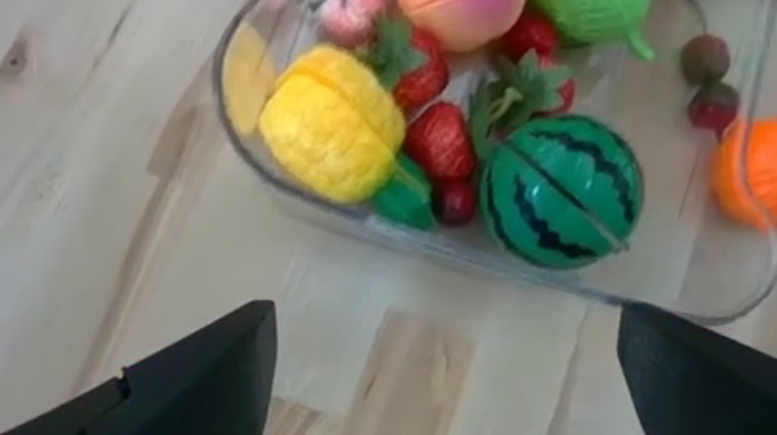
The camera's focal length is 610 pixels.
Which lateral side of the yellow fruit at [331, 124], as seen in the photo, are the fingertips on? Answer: right
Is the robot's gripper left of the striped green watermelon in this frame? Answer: Yes
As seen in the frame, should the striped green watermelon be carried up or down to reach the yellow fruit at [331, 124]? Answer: up
